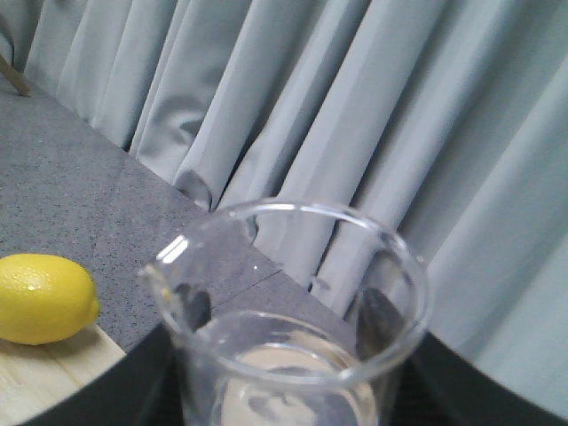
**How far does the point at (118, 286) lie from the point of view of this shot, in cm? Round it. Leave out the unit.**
46

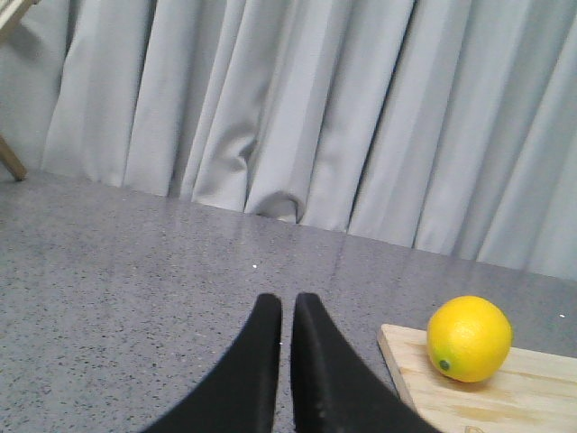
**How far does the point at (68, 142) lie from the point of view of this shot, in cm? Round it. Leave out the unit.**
70

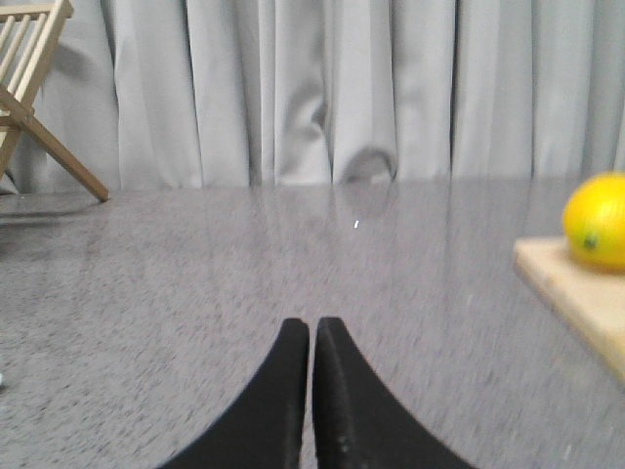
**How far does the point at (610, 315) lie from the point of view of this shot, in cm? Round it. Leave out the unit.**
30

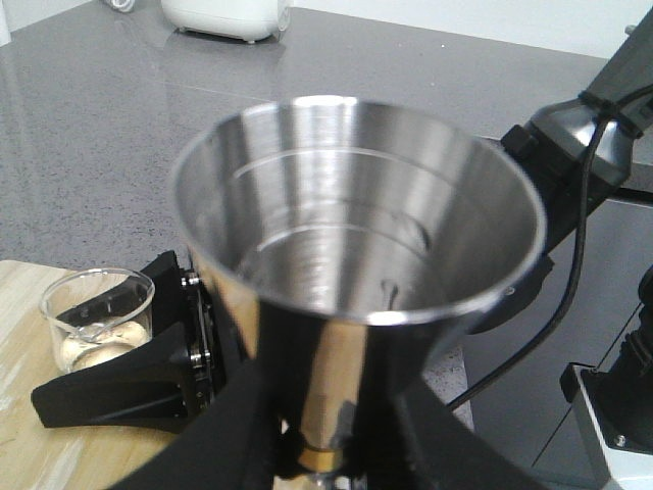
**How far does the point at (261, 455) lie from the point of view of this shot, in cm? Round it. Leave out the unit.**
7

